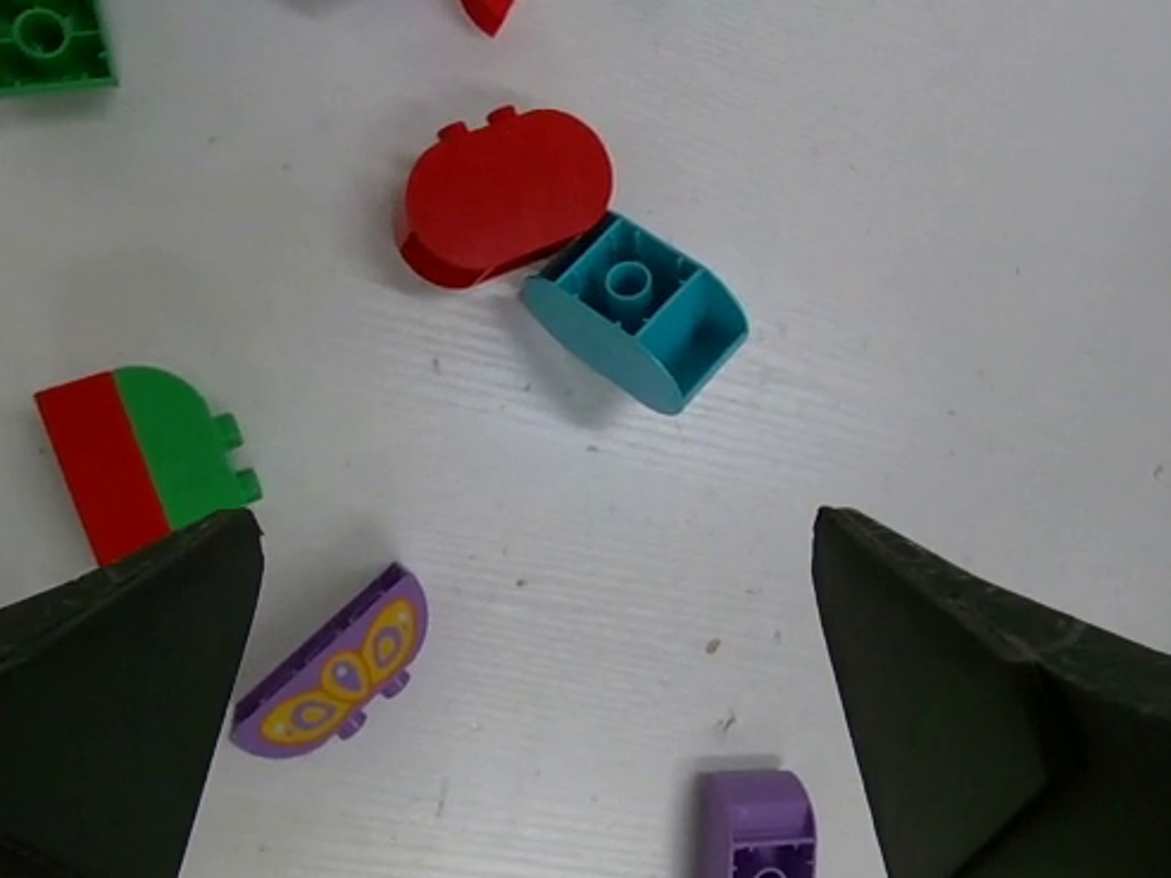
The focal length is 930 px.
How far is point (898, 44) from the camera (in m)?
0.345
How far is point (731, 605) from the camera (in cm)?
31.6
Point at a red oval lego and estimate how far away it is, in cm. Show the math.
Location: (503, 193)
Edges: (475, 129), (526, 262)
Apparent size = sqrt((526 - 475)^2 + (262 - 129)^2) = 142 px
True size: about 4.0 cm
Distance = focal length * true size / apparent size = 930 * 4.0 / 142 = 26.2 cm
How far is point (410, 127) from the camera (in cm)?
29.0
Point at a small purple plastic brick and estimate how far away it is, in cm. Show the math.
Location: (758, 855)
Edges: (700, 872), (812, 872)
Apparent size = 812 - 700 = 112 px
True size: about 3.6 cm
Distance = focal length * true size / apparent size = 930 * 3.6 / 112 = 29.9 cm
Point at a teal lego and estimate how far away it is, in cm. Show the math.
Location: (636, 308)
Edges: (589, 364), (682, 256)
Apparent size = sqrt((682 - 589)^2 + (364 - 256)^2) = 143 px
True size: about 4.4 cm
Distance = focal length * true size / apparent size = 930 * 4.4 / 143 = 28.6 cm
